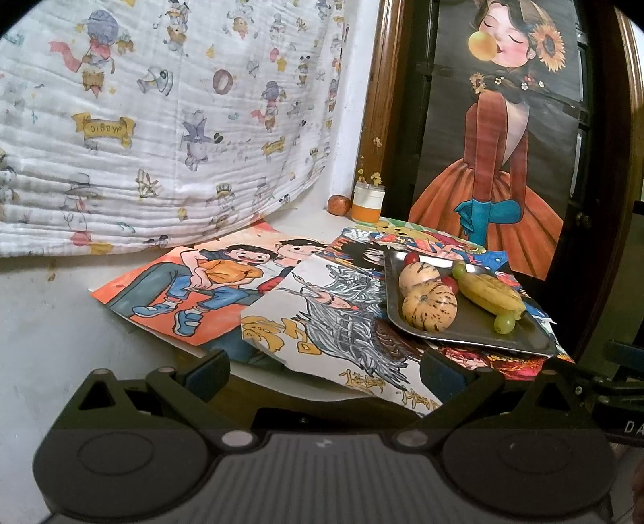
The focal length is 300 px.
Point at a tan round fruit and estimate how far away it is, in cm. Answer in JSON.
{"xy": [414, 273], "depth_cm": 32.7}
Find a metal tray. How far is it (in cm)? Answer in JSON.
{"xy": [473, 326], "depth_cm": 30.8}
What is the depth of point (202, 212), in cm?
35.2
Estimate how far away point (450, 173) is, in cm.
93.8
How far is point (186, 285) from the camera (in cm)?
28.7
